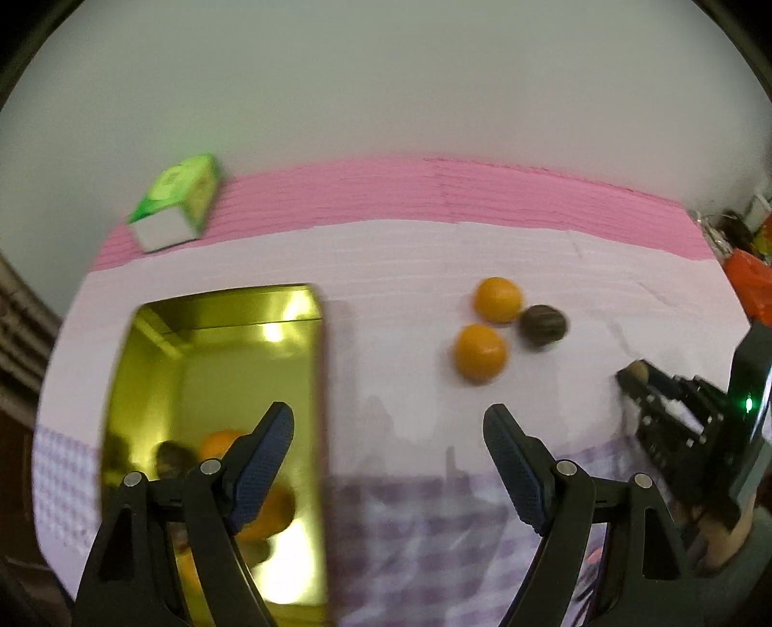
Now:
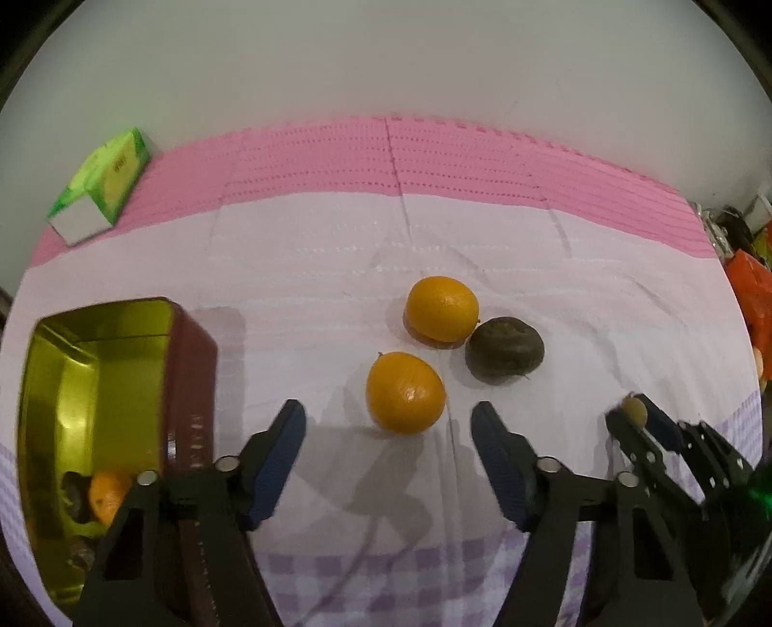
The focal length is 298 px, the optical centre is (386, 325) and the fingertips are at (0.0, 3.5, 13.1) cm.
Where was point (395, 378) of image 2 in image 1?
[477, 337]
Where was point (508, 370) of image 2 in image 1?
[546, 340]
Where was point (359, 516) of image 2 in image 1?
[452, 446]
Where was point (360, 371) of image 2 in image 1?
[444, 341]
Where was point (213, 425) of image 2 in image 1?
[332, 386]
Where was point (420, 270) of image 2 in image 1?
[477, 274]
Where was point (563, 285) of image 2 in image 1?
[581, 285]
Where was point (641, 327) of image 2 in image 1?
[643, 314]
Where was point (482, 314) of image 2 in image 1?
[526, 303]
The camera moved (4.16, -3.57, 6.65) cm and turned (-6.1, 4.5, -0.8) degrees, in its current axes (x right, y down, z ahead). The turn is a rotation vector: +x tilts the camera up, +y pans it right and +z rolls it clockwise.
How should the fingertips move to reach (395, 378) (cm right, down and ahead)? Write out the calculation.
Match in image 1: (477, 337)
Lens distortion: small
Corrected for the turn = (477, 337) rotated by (6.1, -4.5, 0.8) degrees = (452, 306)
Shift in y = 306 − 378 = -72 px
Pixels from centre = 306 − 325 = -19 px
Depth = (focal length × move down − pixels from centre × move ahead) ÷ shift = (298 × (-3.57) − (-19) × 6.65) ÷ (-72) = (-1063.86 − (-126.35)) ÷ (-72) = -937.51 ÷ (-72) = 13.0 cm
Right of the camera = (x − centre x) × depth ÷ focal length = (395 − 386) × 13.0 ÷ 298 = 0.4 cm
Down from the camera = (y − centre y) × depth ÷ focal length = (378 − 325) × 13.0 ÷ 298 = 2.3 cm
From the fingertips = (right, down, depth) − fingertips = (0.4, 2.3, 13.0) − (0.0, 3.5, 13.1) = (0.4, -1.2, -0.1) cm
Between the fingers? maybe
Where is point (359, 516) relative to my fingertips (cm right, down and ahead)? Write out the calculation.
Match in image 1: (452, 446)
Lens distortion: too large to triangulate
Depth ≈ 12.8 cm
Right of the camera ≈ -1.4 cm
Down from the camera ≈ 9.7 cm
From the fingertips = (right, down, depth) − fingertips = (-1.4, 9.7, 12.8) − (0.0, 3.5, 13.1) = (-1.4, 6.2, -0.3) cm
Between the fingers? no
